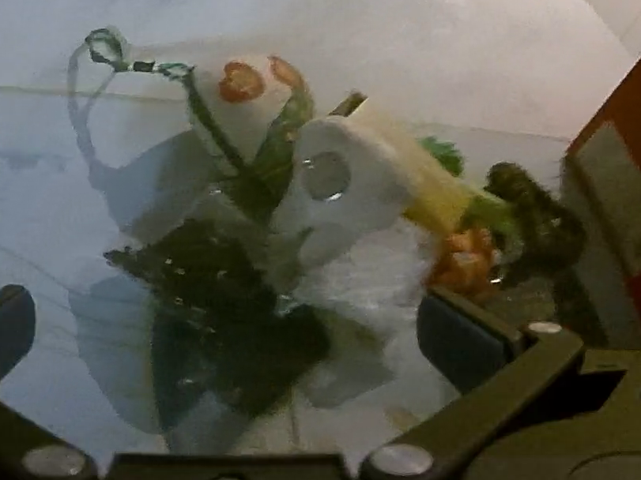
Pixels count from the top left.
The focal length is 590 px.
### When the dark crinkled packet at pixel (212, 272) and the white roll are slid together sideways, which edge of the white roll makes contact, left or right?
Left

### Which side of the dark crinkled packet at pixel (212, 272), left or right in the image, would need padding to protect it from a sideways knock against the white roll?
Right

